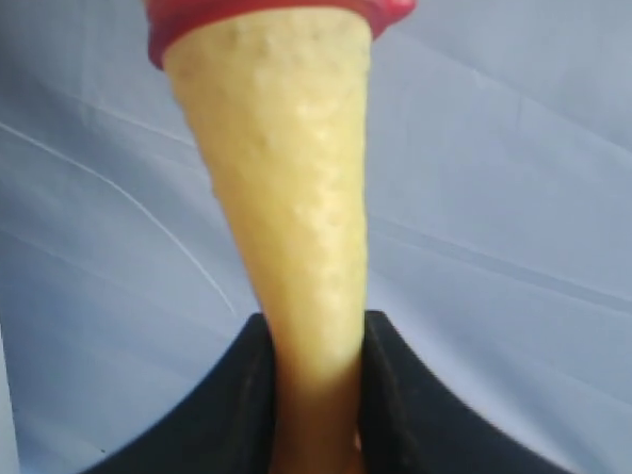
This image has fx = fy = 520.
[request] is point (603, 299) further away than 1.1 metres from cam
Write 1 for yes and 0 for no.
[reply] 0
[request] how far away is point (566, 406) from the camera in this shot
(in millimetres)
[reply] It's about 630 millimetres away.
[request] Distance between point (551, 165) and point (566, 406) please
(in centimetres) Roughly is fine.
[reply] It's about 33 centimetres.
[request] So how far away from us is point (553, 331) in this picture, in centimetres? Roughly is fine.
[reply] It's roughly 56 centimetres from the lens.
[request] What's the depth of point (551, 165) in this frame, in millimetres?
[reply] 443 millimetres or so.
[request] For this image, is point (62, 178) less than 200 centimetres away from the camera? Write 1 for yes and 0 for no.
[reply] 1
